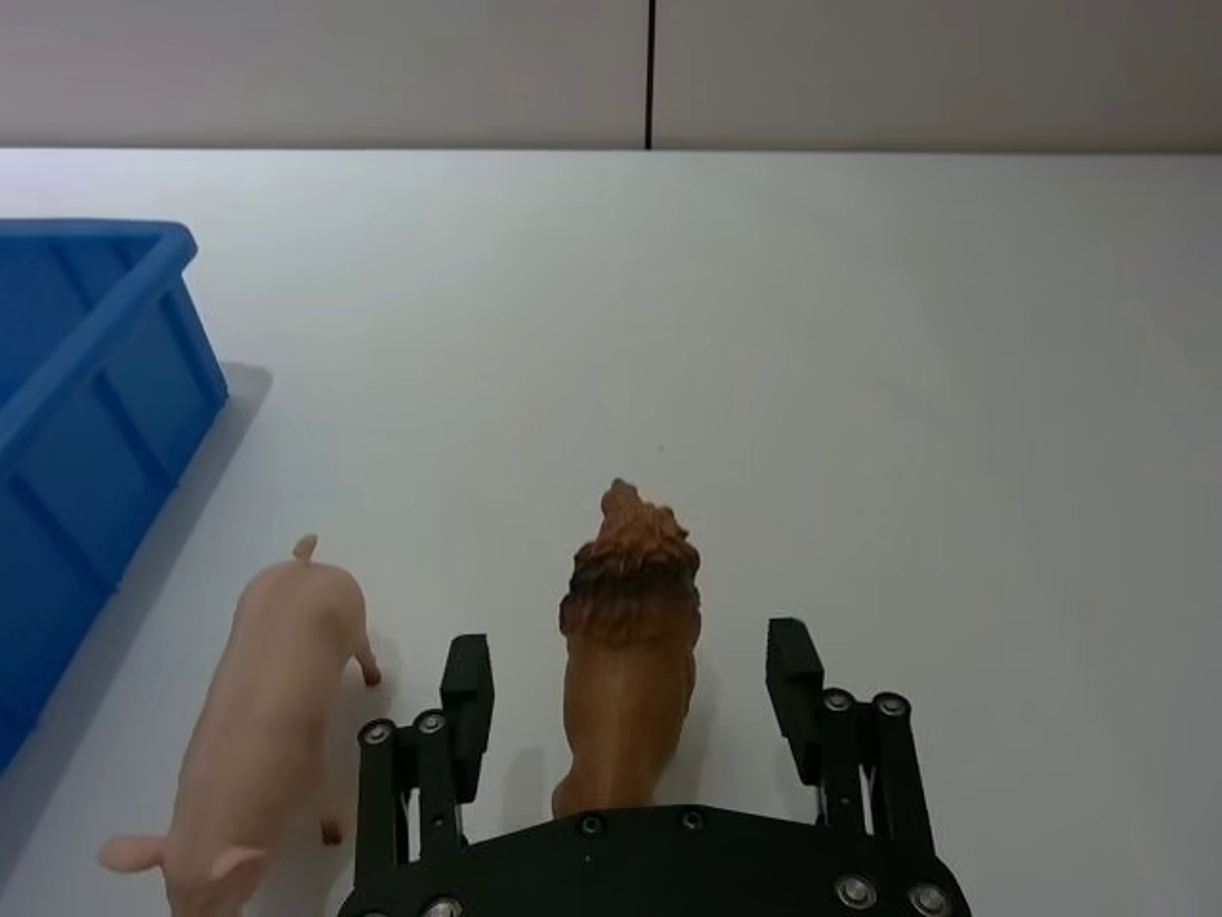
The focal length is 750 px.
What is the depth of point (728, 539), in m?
0.267
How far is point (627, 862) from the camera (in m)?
0.105
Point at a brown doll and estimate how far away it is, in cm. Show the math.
Location: (629, 669)
Edges: (568, 647), (696, 651)
Apparent size = sqrt((696 - 568)^2 + (651 - 647)^2) = 128 px
Real size: about 2.8 cm
Depth = focal length * real size / apparent size = 750 * 2.8 / 128 = 16.4 cm
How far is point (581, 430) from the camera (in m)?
0.308
